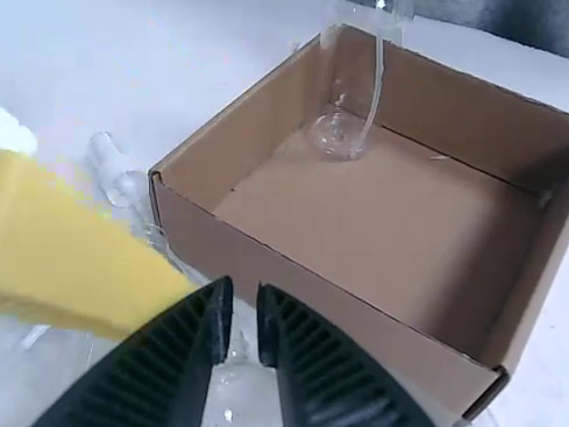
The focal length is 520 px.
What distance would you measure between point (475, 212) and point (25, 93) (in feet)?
1.023

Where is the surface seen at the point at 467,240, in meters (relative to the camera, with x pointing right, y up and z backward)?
(0.105, -0.016, -0.306)

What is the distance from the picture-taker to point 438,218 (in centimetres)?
31.3

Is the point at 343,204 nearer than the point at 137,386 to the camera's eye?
No

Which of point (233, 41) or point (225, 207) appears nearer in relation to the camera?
point (225, 207)

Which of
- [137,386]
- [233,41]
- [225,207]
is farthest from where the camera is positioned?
[233,41]

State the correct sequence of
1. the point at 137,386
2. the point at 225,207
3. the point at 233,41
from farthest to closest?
the point at 233,41 > the point at 225,207 > the point at 137,386

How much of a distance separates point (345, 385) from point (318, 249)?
7.65 inches

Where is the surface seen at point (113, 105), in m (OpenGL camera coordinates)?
(-0.118, 0.075, -0.364)

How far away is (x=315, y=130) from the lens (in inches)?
14.15

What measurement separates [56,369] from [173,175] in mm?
106

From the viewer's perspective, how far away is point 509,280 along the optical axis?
290 mm

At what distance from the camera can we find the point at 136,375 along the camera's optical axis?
98 mm

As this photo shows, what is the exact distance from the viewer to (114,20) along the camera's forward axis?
17.10 inches

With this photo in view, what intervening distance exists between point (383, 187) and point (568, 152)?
10.2cm

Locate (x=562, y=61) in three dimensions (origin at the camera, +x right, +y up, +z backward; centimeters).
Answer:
(22.3, 12.2, -43.5)

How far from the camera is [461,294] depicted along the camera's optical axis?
277 mm

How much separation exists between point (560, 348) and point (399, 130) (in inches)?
6.65

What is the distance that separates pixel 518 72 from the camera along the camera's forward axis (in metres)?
0.421

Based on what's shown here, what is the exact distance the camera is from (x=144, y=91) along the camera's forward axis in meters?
0.375

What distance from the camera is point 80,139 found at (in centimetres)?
33.9

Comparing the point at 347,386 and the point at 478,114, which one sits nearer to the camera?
the point at 347,386

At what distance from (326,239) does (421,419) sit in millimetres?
207
